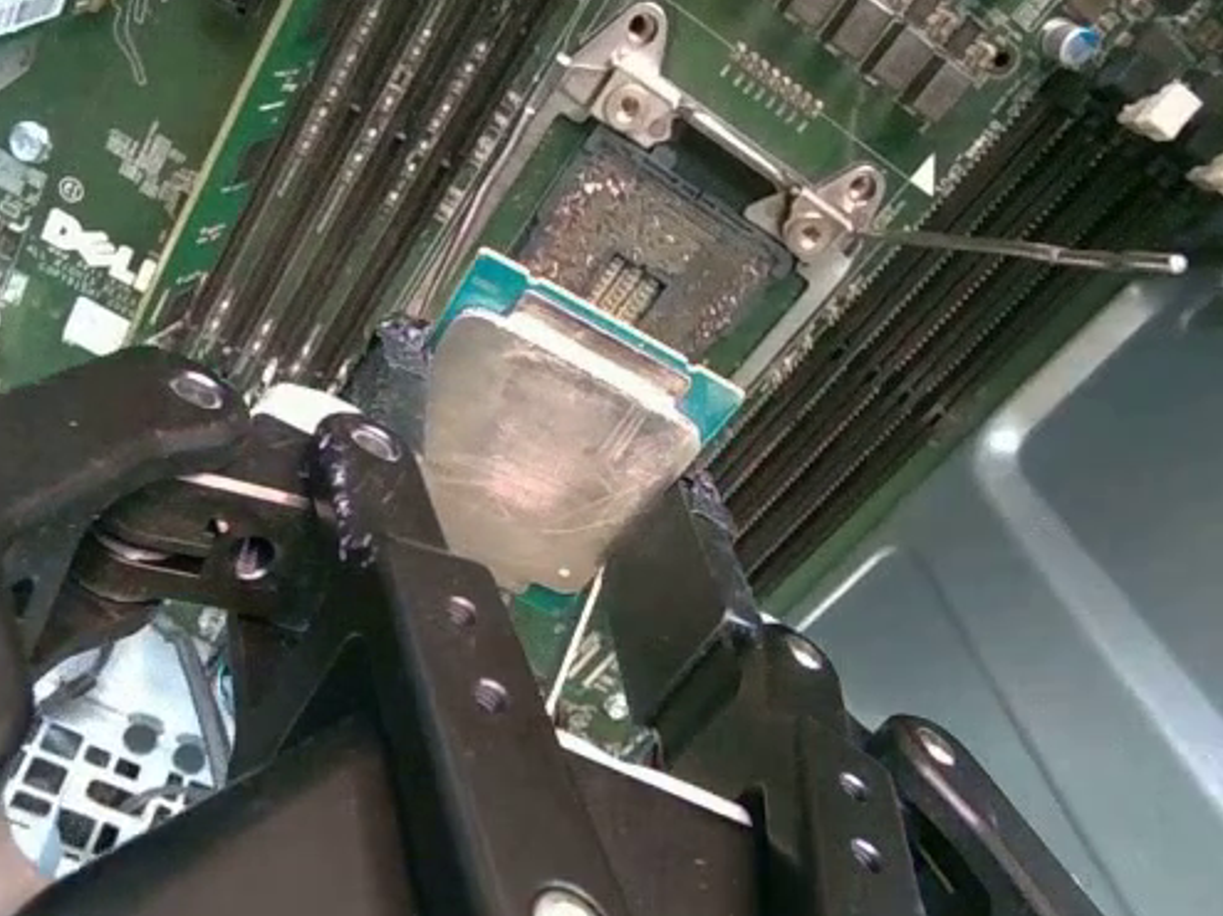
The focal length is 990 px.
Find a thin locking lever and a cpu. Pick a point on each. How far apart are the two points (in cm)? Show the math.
Thin locking lever: at (1045, 251), depth ≈ 15.5 cm
Cpu: at (555, 446), depth ≈ 14.6 cm
Gap across the image ≈ 8.5 cm
Depth gap = 15.5 - 14.6 = 0.9 cm
Straight-line distance = √(gap across the image² + depth gap²) = √(8.5² + 0.9²) = 8.5 cm
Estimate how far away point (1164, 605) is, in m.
0.175
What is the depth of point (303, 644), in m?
0.100
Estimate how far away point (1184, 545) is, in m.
0.177
